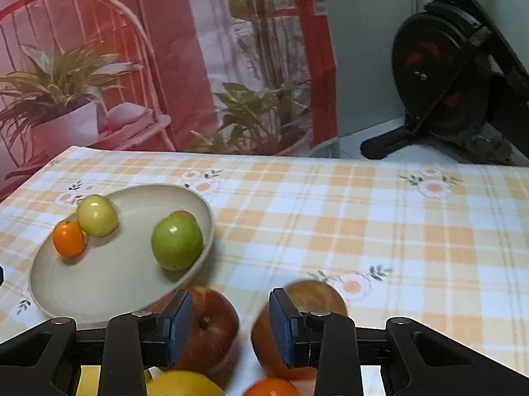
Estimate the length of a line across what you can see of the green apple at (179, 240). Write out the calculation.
Physical size ≈ 4.7 cm
Opposite edges: (153, 254), (201, 230)
Size in the image = √((201 − 153)² + (254 − 230)²) = 54 px
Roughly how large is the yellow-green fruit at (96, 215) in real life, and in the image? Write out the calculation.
Physical size ≈ 4.9 cm
Opposite edges: (85, 197), (109, 235)
Size in the image = √((109 − 85)² + (235 − 197)²) = 45 px
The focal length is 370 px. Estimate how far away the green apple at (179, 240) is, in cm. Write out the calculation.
Depth = focal length × physical size ÷ size in the image = 370 × 4.7 ÷ 54 = 32.2 cm
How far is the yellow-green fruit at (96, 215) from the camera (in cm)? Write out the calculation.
Depth = focal length × physical size ÷ size in the image = 370 × 4.9 ÷ 45 = 40.3 cm
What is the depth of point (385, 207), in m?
0.350
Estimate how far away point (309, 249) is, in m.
0.326
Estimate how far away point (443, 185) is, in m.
0.357
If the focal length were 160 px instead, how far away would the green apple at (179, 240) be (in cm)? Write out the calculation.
Depth = focal length × physical size ÷ size in the image = 160 × 4.7 ÷ 54 = 13.9 cm
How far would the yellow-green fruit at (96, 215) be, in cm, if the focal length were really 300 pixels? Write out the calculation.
Depth = focal length × physical size ÷ size in the image = 300 × 4.9 ÷ 45 = 32.7 cm
